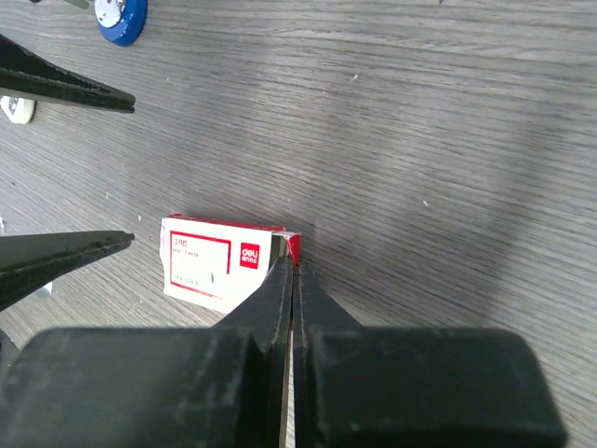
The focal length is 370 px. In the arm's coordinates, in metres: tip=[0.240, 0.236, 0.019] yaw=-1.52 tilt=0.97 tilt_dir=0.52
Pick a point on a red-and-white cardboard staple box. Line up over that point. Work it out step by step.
Red-and-white cardboard staple box: at (216, 261)
Where the gripper would land: (299, 266)
Gap right in the picture: about -0.029 m
Gap up in the picture: about 0.001 m
Picture right, in the arm's axes = (cos(yaw), sin(yaw)) = (cos(-1.52), sin(-1.52)) = (0.051, -0.999)
Picture up, in the arm's axes = (-sin(yaw), cos(yaw)) = (0.999, 0.051)
Move = gap right * picture right + gap up * picture up = -0.029 * (0.051, -0.999) + 0.001 * (0.999, 0.051) = (0.000, 0.029) m
Goal = tip + move = (0.240, 0.236) + (0.000, 0.029) = (0.240, 0.265) m
Distance to move = sqrt(0.000^2 + 0.029^2) = 0.029 m
Lined up to begin with (within 0.02 m)? 0.029 >= 0.02, so no
